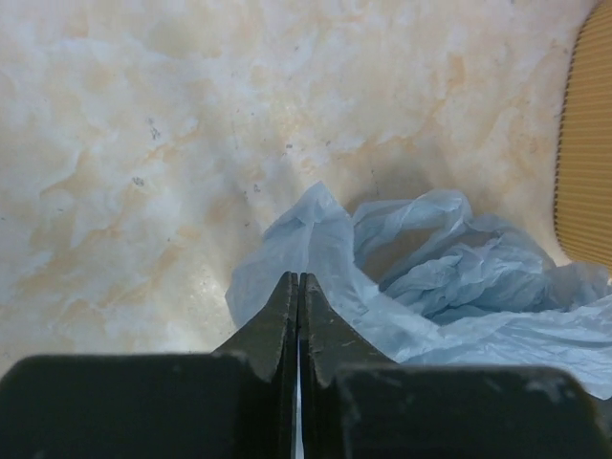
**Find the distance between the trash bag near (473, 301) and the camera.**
Roughly 8.6 inches from the viewpoint.

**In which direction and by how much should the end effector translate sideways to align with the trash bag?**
3.6 inches right.

